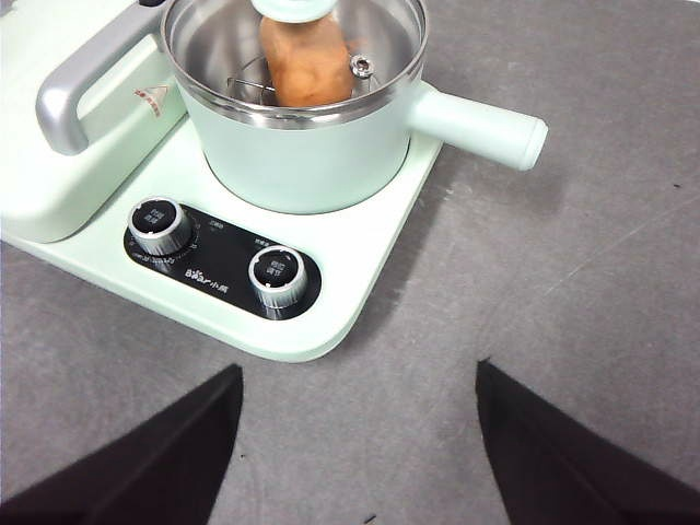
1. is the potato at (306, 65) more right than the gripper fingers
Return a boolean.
False
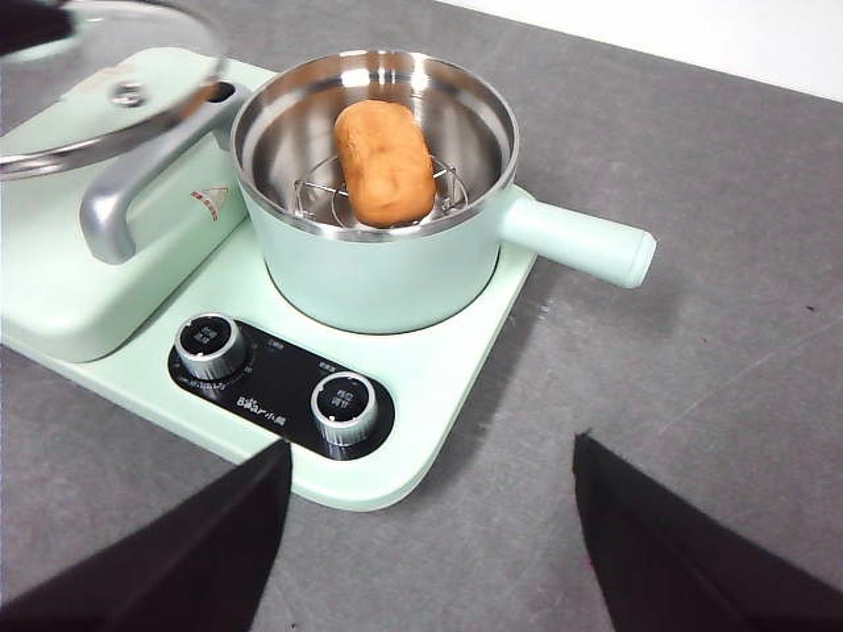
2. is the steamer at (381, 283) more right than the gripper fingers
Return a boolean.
False
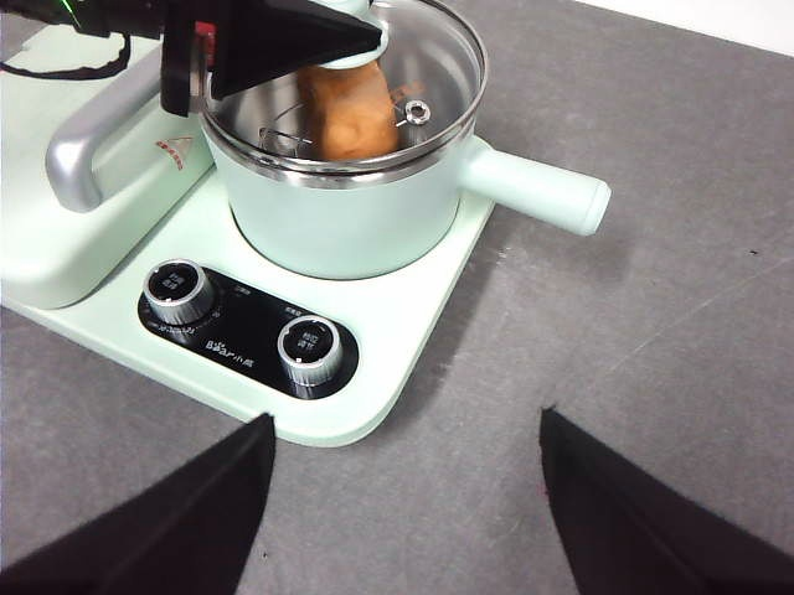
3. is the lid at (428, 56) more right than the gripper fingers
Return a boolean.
True
